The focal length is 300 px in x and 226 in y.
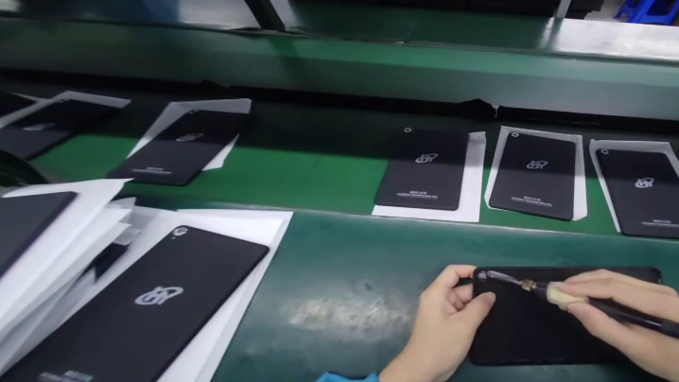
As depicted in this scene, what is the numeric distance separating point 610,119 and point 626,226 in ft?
0.994

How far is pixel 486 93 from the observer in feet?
1.779

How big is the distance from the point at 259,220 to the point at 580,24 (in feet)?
3.860

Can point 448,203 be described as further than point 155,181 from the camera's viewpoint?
No

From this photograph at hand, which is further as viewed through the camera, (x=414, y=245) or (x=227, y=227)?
(x=227, y=227)

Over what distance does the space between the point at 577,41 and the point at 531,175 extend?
0.685m

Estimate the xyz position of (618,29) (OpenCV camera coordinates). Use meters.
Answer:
(0.837, -0.681, 0.646)

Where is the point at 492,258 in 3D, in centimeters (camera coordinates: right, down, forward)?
(18.8, 11.9, 36.1)

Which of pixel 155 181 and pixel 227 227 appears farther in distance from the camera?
pixel 155 181

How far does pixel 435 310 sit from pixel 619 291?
0.557 ft

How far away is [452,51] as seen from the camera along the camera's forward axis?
26.89 inches

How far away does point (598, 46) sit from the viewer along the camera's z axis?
587 millimetres

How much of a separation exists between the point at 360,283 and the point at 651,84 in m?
0.754

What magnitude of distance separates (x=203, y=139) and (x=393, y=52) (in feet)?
1.560

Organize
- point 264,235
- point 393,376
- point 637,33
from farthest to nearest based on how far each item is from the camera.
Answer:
1. point 637,33
2. point 264,235
3. point 393,376

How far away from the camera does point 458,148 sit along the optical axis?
1.597 ft

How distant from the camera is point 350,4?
99.3 centimetres

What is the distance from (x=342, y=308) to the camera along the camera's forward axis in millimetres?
393

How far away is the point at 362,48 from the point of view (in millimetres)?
760

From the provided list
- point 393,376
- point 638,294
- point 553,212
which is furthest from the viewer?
point 553,212

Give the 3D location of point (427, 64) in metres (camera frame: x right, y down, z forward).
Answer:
(0.188, -0.391, 0.654)

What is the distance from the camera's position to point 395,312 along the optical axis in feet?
1.212

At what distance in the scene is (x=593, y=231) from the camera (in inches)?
13.25
